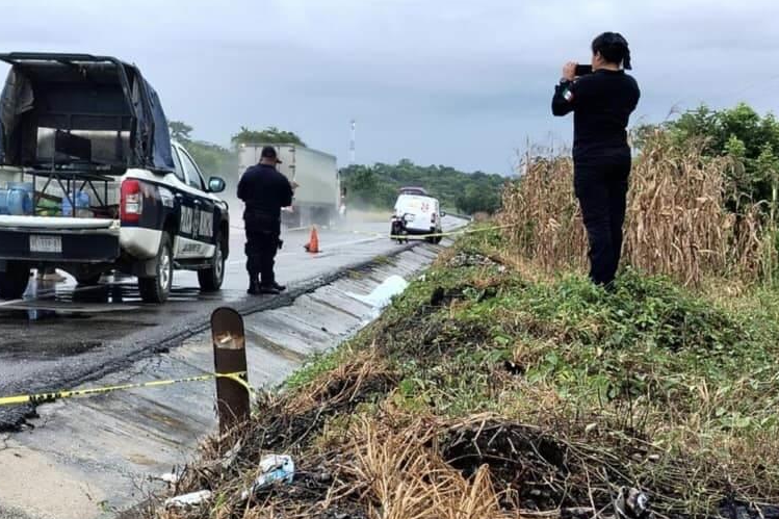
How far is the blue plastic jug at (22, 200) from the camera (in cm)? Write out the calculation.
Endpoints: (21, 182), (21, 215)
Actual size ≈ 35.5 cm
Apparent size = 215 − 182 = 33 px
Focal length ≈ 980 px
Distance from the camera = focal length × actual size ÷ apparent size = 980 × 35.5 ÷ 33 = 1054.2 cm
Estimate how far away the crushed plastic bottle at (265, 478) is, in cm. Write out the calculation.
Endpoints: (242, 493), (293, 475)
Actual size ≈ 20.3 cm
Apparent size = √((293 − 242)² + (493 − 475)²) = 54 px
Distance from the camera = focal length × actual size ÷ apparent size = 980 × 20.3 ÷ 54 = 368.4 cm
